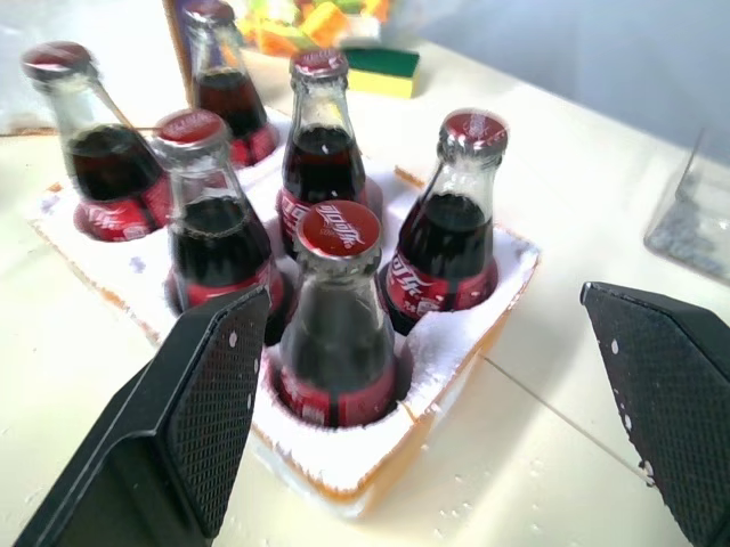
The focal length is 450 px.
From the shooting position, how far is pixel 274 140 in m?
0.310

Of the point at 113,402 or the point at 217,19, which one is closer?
the point at 113,402

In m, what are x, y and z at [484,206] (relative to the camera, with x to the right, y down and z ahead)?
(0.057, -0.030, 0.205)

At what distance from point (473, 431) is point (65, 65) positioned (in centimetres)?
30.2

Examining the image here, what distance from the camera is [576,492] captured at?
0.264 meters

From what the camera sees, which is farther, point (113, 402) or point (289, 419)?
point (289, 419)

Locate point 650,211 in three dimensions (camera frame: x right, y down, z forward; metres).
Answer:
(0.285, -0.060, 0.436)

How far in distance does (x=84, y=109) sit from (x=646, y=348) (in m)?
0.256

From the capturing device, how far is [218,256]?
0.655 feet

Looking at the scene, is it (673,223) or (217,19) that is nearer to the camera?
(217,19)

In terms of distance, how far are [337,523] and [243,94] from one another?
0.266 metres

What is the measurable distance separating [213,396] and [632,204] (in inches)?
18.93

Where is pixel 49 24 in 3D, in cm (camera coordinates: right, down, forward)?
(-28.0, -22.4, 40.1)

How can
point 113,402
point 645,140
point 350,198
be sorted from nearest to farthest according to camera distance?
point 113,402
point 350,198
point 645,140

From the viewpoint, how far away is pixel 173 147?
0.576 ft

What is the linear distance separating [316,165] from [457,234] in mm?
88

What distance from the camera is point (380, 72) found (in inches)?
21.76

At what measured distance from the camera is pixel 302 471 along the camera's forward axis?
0.558ft

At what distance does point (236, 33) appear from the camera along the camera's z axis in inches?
11.18

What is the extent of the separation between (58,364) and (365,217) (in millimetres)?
263

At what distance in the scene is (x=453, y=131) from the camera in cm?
19.1

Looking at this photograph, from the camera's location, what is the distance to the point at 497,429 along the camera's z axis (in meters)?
0.288

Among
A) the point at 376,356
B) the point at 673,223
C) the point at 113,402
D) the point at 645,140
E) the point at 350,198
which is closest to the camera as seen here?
the point at 113,402
